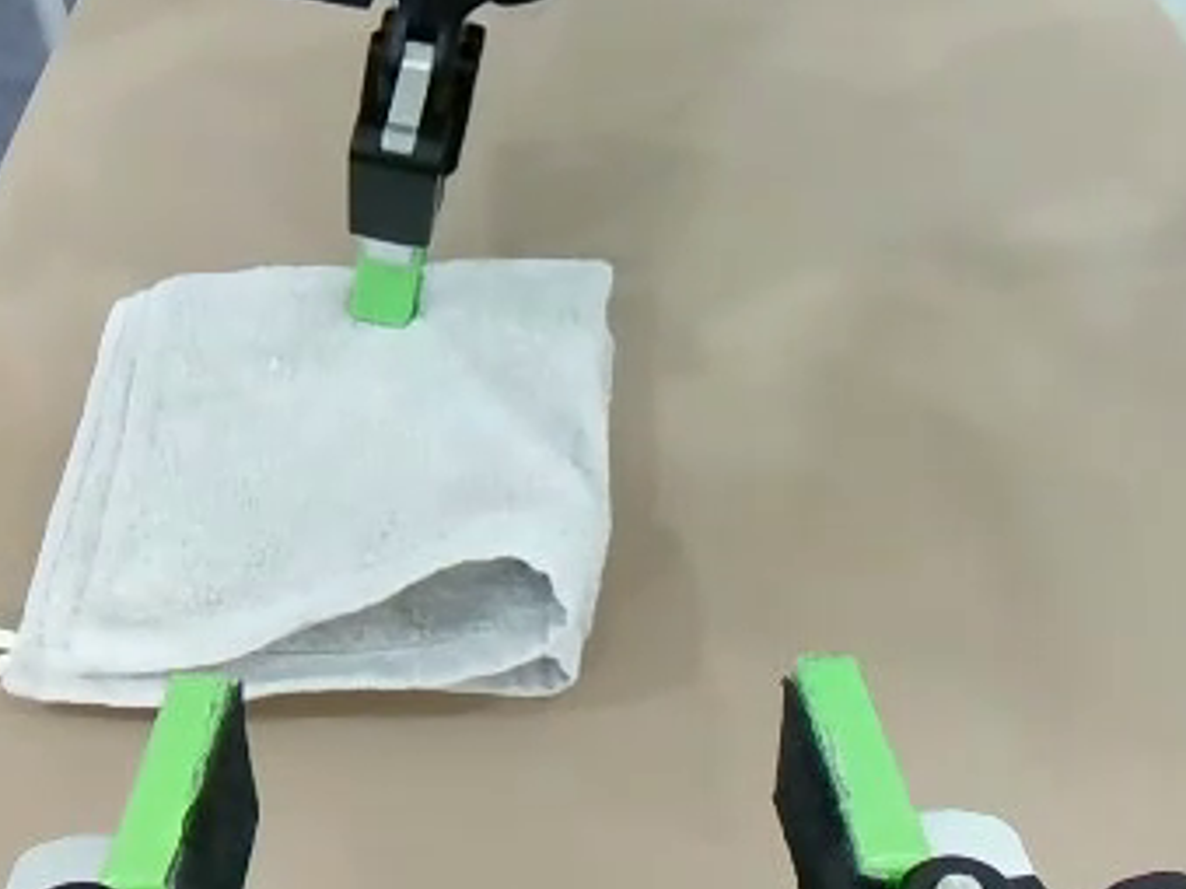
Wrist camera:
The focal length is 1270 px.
Question: How broad is the folded cream-white towel? Report lengths in cm.
Answer: 19.0cm

Question: Give the depth of the folded cream-white towel relative to the camera. Report lengths in cm.
Answer: 43.3cm

